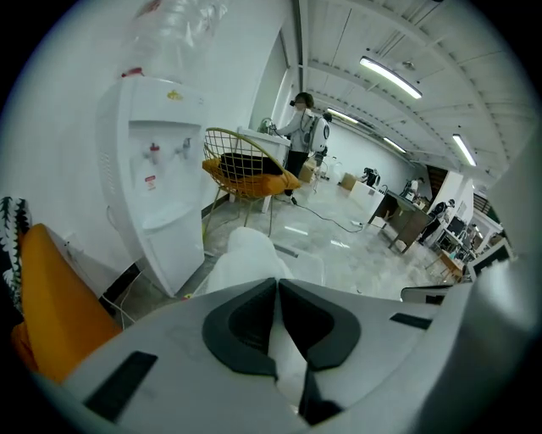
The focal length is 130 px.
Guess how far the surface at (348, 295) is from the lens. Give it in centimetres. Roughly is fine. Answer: Close to 7 cm.
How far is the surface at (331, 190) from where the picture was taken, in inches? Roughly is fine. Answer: I'd estimate 146 in.
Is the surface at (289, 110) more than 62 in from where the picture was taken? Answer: yep
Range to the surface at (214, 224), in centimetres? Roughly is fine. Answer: 104 cm, roughly.
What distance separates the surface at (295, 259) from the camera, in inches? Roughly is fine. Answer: Somewhere near 25 in.
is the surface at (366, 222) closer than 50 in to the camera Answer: nope
